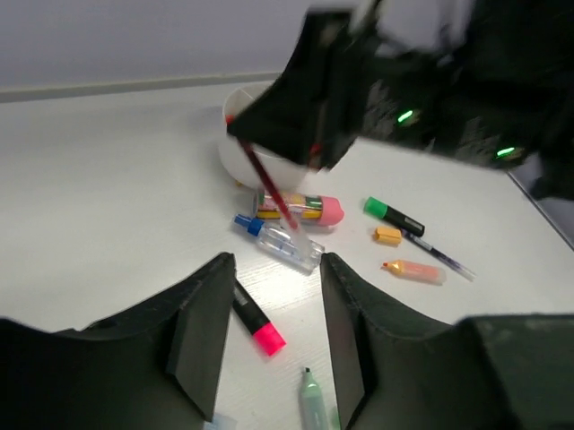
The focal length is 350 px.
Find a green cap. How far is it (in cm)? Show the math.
Position in the image: (375, 208)
Endpoints: (365, 203), (385, 212)
Apparent span = √((385 - 365)² + (212 - 203)²) = 22 px
Physical span ≈ 3.5 cm
Depth = focal length × physical span / apparent span = 350 × 3.5 / 22 = 55.7 cm
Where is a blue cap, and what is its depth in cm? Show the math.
Position in the image: (252, 224)
Endpoints: (235, 217), (260, 229)
Apparent span = √((260 - 235)² + (229 - 217)²) = 28 px
Physical span ≈ 3.8 cm
Depth = focal length × physical span / apparent span = 350 × 3.8 / 28 = 47.5 cm
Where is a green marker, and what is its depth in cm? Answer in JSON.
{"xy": [311, 396], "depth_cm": 38.9}
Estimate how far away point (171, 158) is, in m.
0.515
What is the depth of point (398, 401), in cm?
5.2
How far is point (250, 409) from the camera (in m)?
0.373
